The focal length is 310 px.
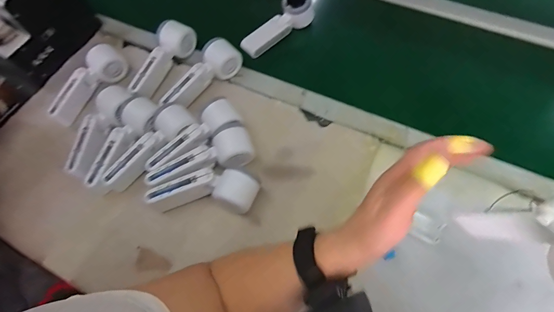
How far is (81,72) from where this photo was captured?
1.776 feet

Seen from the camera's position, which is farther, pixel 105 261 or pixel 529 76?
pixel 529 76

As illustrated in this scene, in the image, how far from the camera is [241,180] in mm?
455

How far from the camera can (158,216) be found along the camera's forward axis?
472mm

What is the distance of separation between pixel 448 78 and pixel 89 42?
0.857 m

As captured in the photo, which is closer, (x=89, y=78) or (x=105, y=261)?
(x=105, y=261)

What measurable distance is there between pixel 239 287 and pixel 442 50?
779mm

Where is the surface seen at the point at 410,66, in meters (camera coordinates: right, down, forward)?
(0.360, -0.242, 0.848)

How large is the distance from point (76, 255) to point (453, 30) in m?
0.914

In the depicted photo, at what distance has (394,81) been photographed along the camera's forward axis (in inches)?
34.54

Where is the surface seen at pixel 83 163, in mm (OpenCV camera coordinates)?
(-296, 11, 480)

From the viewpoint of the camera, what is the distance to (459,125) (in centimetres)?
87.0

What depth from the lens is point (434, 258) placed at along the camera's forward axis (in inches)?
16.31

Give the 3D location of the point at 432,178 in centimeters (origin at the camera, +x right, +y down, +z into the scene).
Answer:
(12.0, 1.8, 24.4)

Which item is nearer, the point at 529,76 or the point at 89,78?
the point at 89,78

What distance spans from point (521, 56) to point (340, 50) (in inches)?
16.75

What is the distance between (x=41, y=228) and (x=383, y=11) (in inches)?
32.34

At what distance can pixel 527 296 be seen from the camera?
0.409m

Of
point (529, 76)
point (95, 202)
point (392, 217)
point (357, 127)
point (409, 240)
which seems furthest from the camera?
point (529, 76)

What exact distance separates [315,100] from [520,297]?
40.6 centimetres

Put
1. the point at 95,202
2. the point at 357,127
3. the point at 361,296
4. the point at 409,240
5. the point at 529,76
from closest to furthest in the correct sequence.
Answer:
the point at 361,296, the point at 409,240, the point at 95,202, the point at 357,127, the point at 529,76

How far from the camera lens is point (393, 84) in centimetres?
88.2

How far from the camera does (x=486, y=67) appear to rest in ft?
2.609
